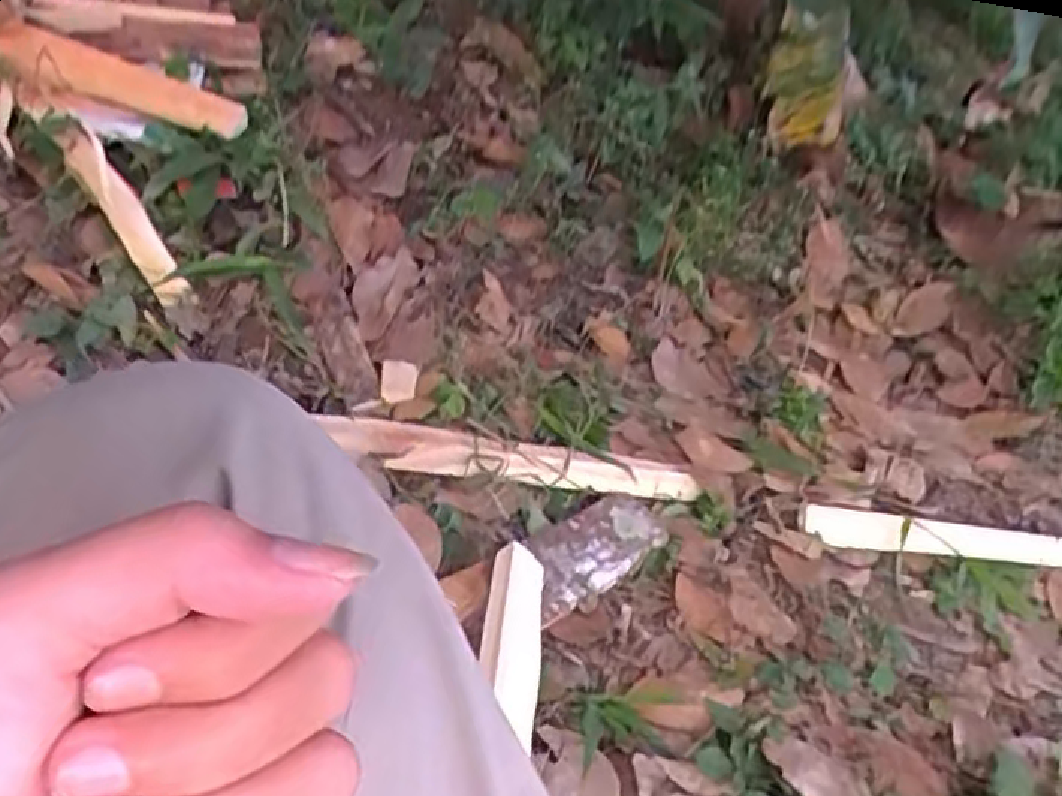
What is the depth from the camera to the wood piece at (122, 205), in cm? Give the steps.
Opposite edges: (67, 128), (183, 299)
Real span across the view ≈ 23.8 cm
Apparent span = √((183 - 67)² + (299 - 128)²) = 207 px
Focal length ≈ 900 px
Distance from the camera = focal length · real span / apparent span = 900 · 23.8 / 207 = 103.5 cm
